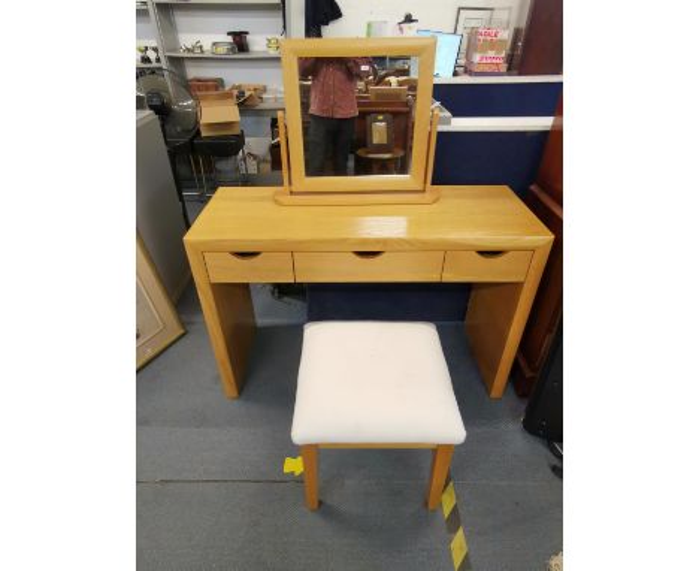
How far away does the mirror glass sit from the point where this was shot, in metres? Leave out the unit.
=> 1.63
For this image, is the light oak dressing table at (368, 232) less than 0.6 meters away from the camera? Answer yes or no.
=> no
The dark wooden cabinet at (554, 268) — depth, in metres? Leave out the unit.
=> 1.56
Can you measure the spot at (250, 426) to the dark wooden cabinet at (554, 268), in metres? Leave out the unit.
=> 1.25
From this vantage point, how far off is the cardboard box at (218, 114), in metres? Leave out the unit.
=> 3.05
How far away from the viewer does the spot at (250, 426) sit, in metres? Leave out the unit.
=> 1.69
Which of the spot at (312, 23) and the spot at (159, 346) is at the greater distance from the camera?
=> spot at (312, 23)
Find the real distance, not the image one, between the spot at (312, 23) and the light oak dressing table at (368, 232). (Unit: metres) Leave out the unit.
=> 3.00
